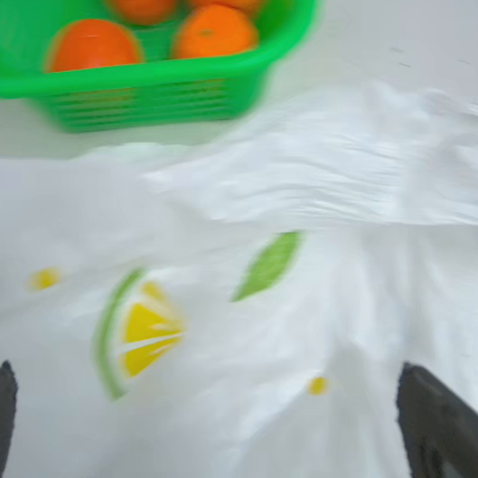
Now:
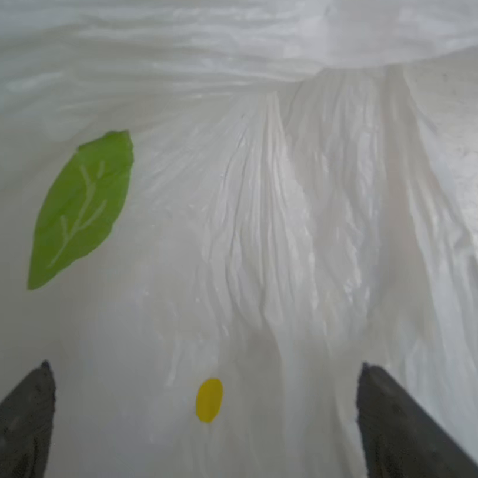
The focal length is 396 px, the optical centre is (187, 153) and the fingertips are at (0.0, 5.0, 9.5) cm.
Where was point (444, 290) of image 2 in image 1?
[441, 336]
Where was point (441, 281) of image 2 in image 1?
[440, 331]
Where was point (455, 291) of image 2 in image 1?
[447, 340]
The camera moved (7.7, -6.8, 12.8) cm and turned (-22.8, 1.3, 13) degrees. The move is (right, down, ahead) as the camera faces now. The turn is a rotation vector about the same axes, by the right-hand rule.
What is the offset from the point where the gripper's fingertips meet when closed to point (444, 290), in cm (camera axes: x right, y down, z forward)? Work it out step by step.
In image 1: (441, 336)
Lens distortion: small
Without the rotation = (441, 336) rotated by (22.8, -1.3, -13) degrees = (427, 113)
Disparity in y = 113 − 290 = -177 px
Pixels from centre = 113 − 153 = -40 px
Depth = (focal length × move down − pixels from centre × move ahead) ÷ disparity = (396 × (-6.8) − (-40) × 12.8) ÷ (-177) = (-2692.8 − (-512)) ÷ (-177) = -2180.8 ÷ (-177) = 12.3 cm
Right of the camera ≈ 7.9 cm
Down from the camera ≈ 3.9 cm
Offset = (right, down, depth) − fingertips = (7.9, 3.9, 12.3) − (0.0, 5.0, 9.5) = (7.9, -1.1, 2.8) cm
If I closed now, would that point be between the fingertips? no
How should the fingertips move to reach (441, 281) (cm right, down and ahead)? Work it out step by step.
In image 1: (440, 331)
Lens distortion: small, but non-square pixels can throw off triangulation
Depth ≈ 12.1 cm
Right of the camera ≈ 7.7 cm
Down from the camera ≈ 3.6 cm
Offset = (right, down, depth) − fingertips = (7.7, 3.6, 12.1) − (0.0, 5.0, 9.5) = (7.7, -1.4, 2.6) cm
If I closed now, would that point be between the fingertips? no
